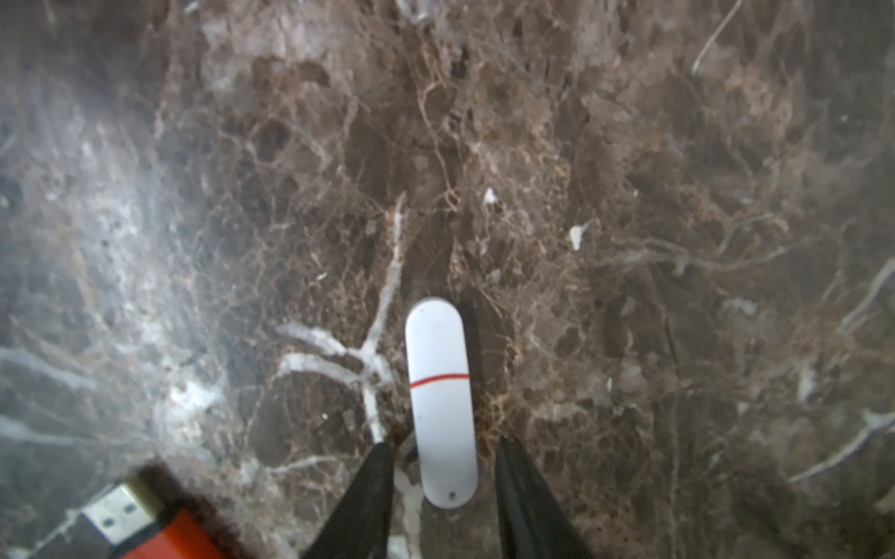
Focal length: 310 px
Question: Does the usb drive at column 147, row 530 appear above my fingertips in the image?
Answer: No.

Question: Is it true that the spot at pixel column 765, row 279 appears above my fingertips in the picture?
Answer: Yes.

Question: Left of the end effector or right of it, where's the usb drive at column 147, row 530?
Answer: The answer is left.

